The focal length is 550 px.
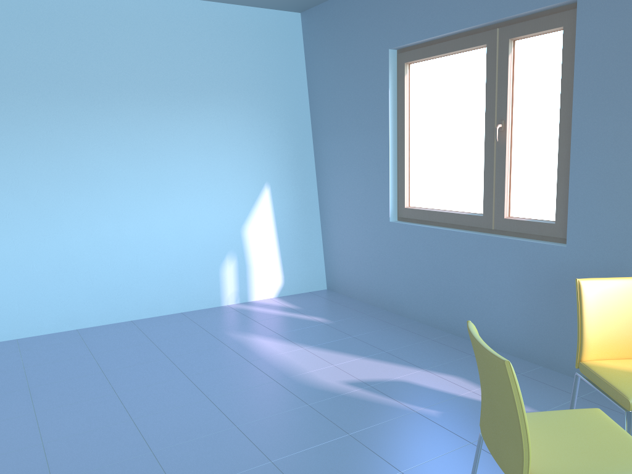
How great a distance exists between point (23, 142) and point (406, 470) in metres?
3.28

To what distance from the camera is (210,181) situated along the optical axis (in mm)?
4481

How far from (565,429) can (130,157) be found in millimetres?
3502

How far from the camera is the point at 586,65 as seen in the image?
2.74m

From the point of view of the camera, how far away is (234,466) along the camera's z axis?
2.21 meters

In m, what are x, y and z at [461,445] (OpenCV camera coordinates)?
(0.62, 0.89, 2.32)

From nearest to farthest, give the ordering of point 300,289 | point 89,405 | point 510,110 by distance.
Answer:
point 89,405 → point 510,110 → point 300,289

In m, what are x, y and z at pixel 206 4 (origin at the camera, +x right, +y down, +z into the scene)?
(-0.90, -1.91, 4.49)

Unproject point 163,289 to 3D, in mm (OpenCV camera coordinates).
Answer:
(-1201, 412, 4321)

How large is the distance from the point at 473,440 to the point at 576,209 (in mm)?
1329

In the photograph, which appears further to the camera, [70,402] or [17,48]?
[17,48]

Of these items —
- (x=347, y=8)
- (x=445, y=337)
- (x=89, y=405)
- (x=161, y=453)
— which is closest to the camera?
(x=161, y=453)

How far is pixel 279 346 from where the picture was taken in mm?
3575

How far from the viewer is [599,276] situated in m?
2.79

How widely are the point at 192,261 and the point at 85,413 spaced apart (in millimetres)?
1838

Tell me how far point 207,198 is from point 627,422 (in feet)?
11.1

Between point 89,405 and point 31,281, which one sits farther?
point 31,281

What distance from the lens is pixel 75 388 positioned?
3.00 m

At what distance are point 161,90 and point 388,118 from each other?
178 cm

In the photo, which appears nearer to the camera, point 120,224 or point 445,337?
point 445,337

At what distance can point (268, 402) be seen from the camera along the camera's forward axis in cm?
277

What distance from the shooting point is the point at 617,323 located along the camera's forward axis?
2.25m

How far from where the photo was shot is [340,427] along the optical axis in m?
2.50
